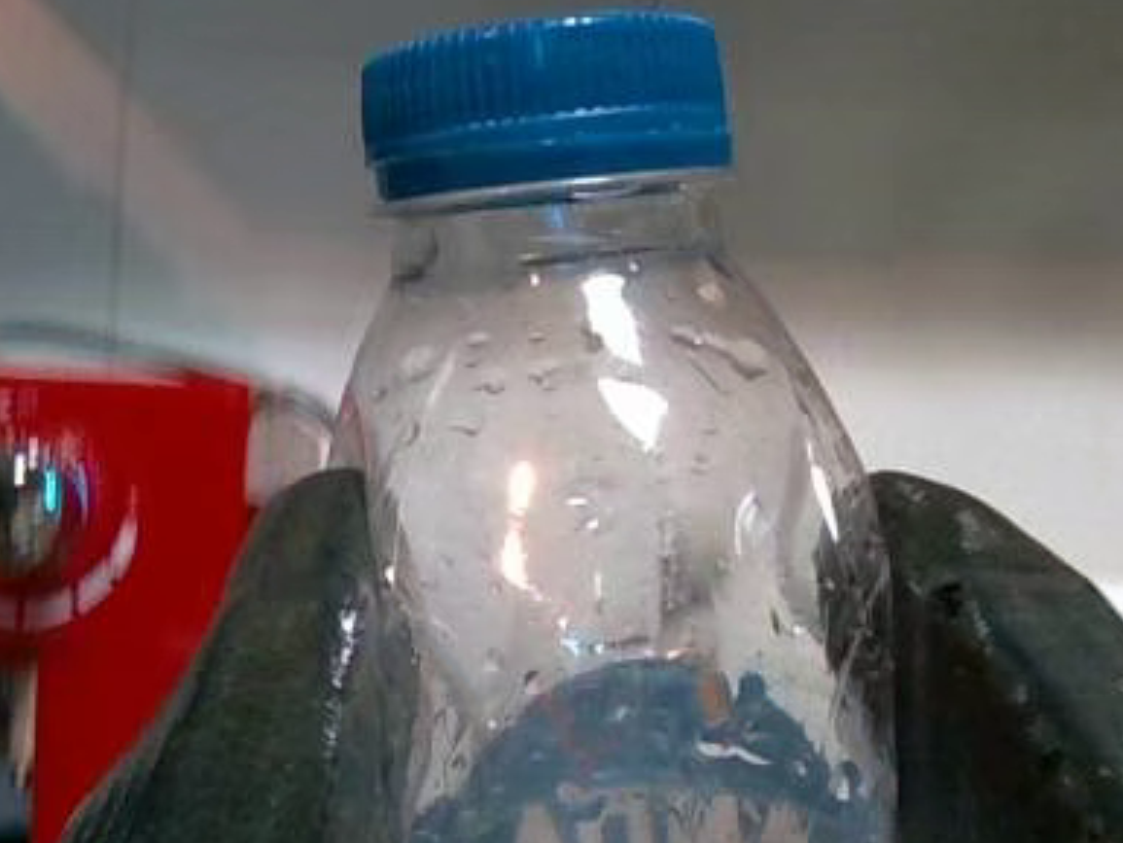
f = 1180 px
Straight-line distance, the red coffee machine at (39, 526) to the blue cap at (590, 94) (cm)? Reply in plain English. -> The Euclidean distance from the red coffee machine at (39, 526) to the blue cap at (590, 94) measures 36 centimeters.
Looking at the blue cap at (590, 94), how wide is it (cm)? Reply in plain English. -> A grasp on the blue cap at (590, 94) requires a jaw opening of about 1 centimeter.
From the camera's point of view, which is nearer: the red coffee machine at (39, 526) or the blue cap at (590, 94)? Reply in plain English. -> In this photo, of the red coffee machine at (39, 526) and the blue cap at (590, 94), the one closer to the camera is the blue cap.
